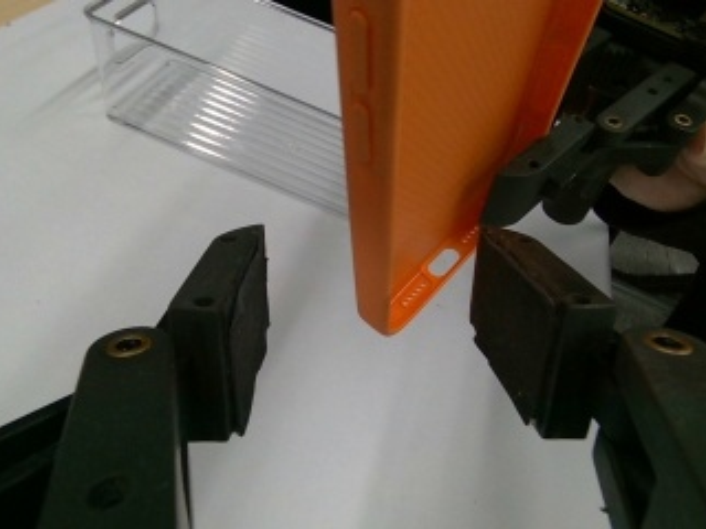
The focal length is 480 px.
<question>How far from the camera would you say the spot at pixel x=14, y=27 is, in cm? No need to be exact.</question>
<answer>36 centimetres.</answer>
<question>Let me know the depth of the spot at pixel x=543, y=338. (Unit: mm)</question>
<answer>74 millimetres.</answer>
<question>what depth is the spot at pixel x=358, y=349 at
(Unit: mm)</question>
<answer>269 millimetres.</answer>
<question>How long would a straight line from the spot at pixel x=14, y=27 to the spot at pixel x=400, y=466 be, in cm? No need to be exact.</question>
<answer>42 centimetres.</answer>
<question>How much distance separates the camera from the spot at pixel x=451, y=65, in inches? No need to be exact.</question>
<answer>4 inches.</answer>
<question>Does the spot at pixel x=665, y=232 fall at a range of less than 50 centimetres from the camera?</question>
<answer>Yes.</answer>
